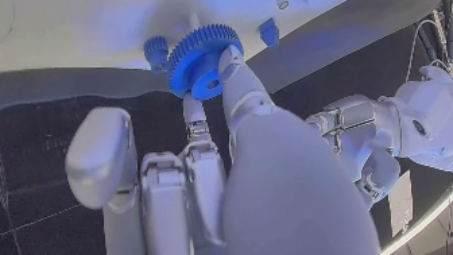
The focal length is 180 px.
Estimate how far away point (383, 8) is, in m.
0.246
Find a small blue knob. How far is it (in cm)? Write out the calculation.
Location: (157, 51)
Endpoints: (155, 37), (155, 70)
Span in pixels = 70 − 37 = 33 px
Physical span ≈ 2.3 cm
Distance from the camera = focal length × physical span ÷ span in pixels = 180 × 2.3 ÷ 33 = 12.5 cm
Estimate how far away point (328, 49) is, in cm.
39.7
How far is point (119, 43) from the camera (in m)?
0.119
